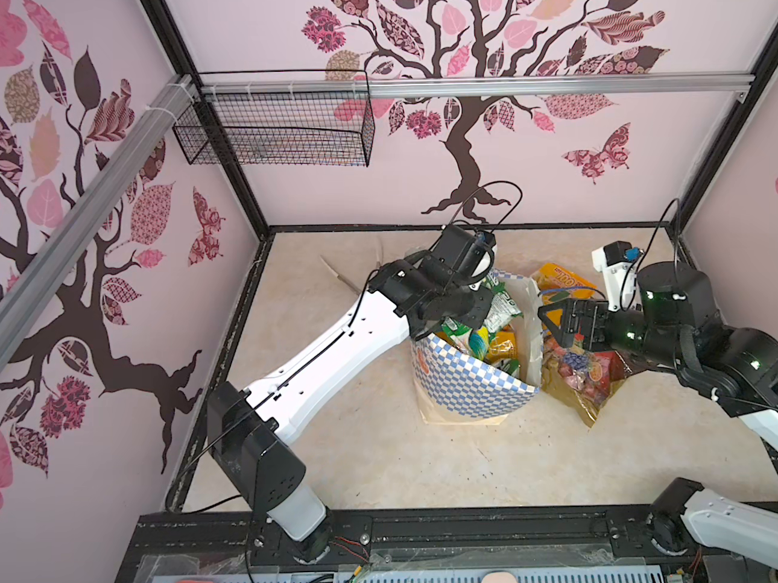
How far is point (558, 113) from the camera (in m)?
1.026
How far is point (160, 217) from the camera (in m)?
0.852
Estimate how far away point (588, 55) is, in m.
0.910
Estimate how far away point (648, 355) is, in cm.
53.0
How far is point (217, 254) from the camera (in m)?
1.057
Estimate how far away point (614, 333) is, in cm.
56.1
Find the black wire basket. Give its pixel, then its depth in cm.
(264, 130), 124.1 cm
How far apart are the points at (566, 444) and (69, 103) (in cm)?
101.3
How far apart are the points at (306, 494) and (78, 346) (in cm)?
42.8
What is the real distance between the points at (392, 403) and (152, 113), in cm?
72.3
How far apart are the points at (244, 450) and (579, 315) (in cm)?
41.2
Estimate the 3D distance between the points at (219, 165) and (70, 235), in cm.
49.4
